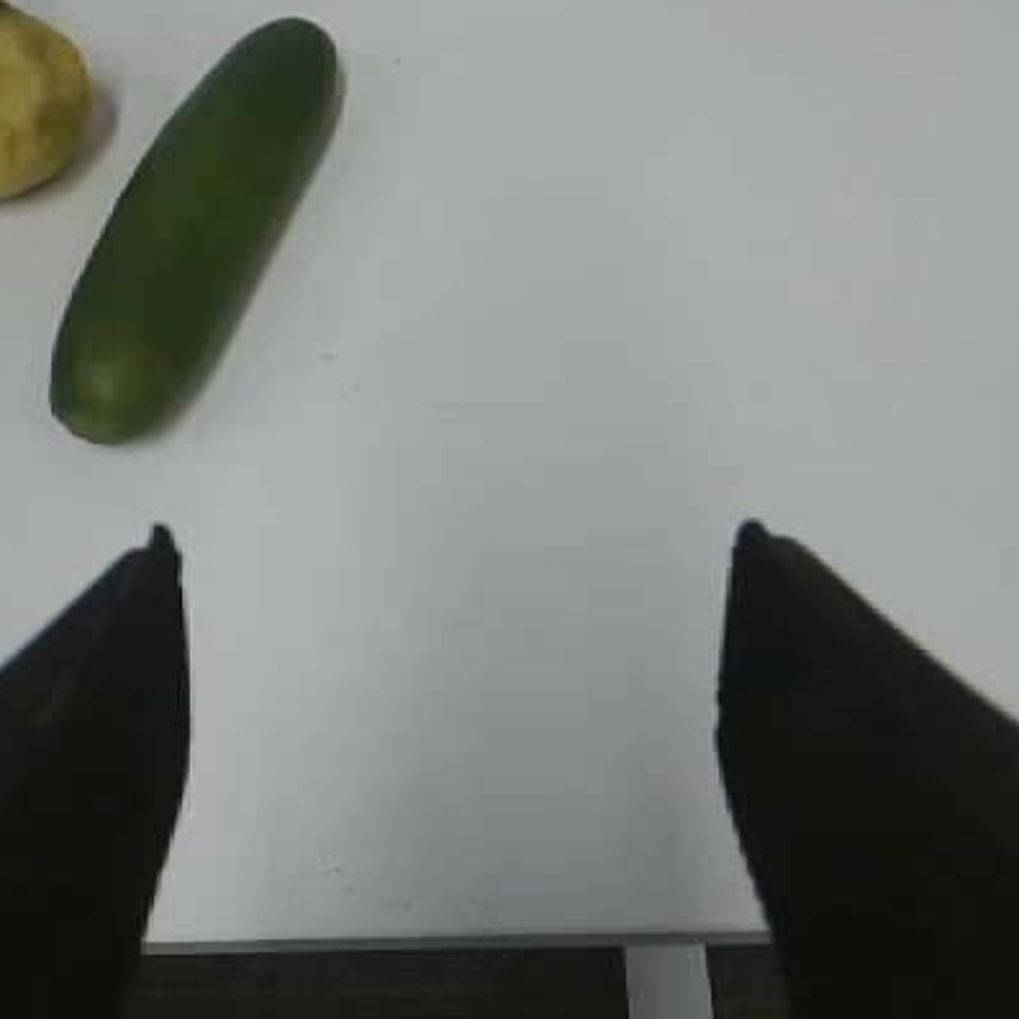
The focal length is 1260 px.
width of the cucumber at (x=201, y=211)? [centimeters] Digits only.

4.9

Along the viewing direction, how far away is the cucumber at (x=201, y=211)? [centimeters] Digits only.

39.6

